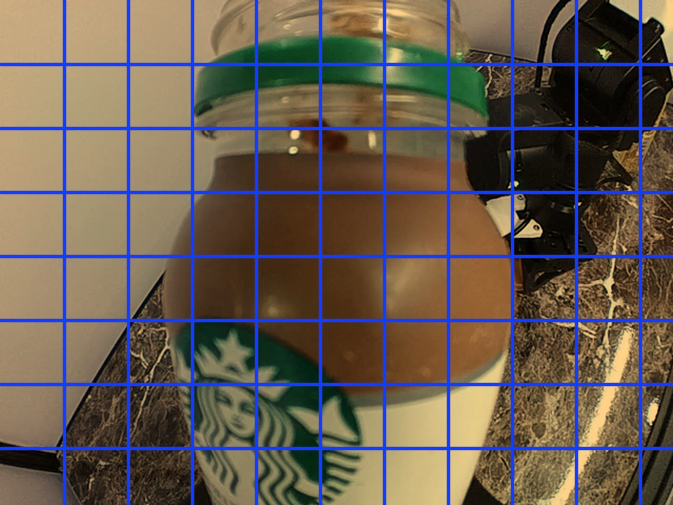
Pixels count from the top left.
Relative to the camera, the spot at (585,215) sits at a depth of three hundred eighty-four millimetres.
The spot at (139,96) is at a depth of four hundred forty-eight millimetres.
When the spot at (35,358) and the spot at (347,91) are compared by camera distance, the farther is the spot at (35,358).
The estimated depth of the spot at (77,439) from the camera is four hundred sixty-one millimetres.
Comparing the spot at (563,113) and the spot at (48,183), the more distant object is the spot at (48,183).
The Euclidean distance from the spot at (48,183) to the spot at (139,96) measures one hundred eighty-two millimetres.
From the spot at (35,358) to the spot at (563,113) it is seven hundred twenty-two millimetres.
